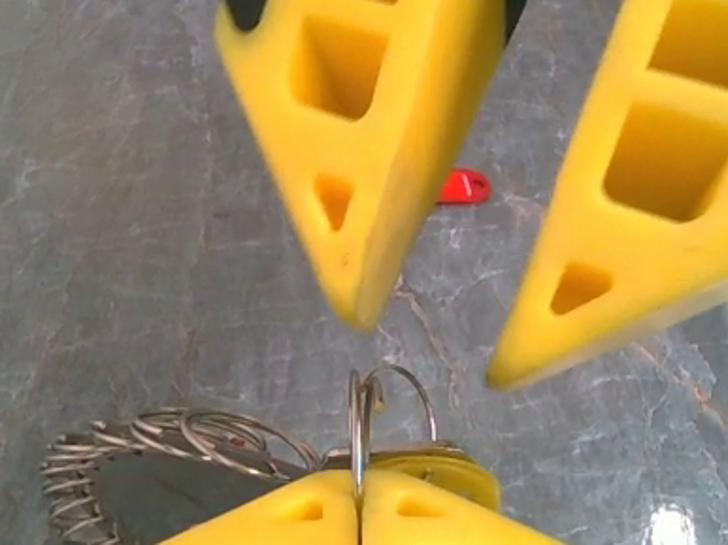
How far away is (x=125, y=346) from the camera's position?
30.1 centimetres

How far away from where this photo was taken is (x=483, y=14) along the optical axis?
3.96 inches

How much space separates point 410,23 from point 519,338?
36 mm

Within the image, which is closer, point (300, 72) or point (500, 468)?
point (300, 72)

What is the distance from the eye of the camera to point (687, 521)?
0.867 ft

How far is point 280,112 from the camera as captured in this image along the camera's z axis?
84 mm

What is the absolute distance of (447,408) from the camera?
288 millimetres

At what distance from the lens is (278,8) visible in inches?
3.27

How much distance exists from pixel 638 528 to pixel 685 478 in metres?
0.03

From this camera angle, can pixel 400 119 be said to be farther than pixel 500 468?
No

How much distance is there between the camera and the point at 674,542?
0.852 ft

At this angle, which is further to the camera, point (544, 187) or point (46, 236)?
point (544, 187)

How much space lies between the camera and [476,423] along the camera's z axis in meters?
0.28

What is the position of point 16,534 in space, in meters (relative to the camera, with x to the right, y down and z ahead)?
(-0.118, 0.088, 0.251)

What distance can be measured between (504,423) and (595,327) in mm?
217

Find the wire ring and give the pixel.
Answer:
[387,412]

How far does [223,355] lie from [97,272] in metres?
0.07

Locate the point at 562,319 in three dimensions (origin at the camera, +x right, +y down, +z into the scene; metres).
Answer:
(0.021, 0.005, 0.077)
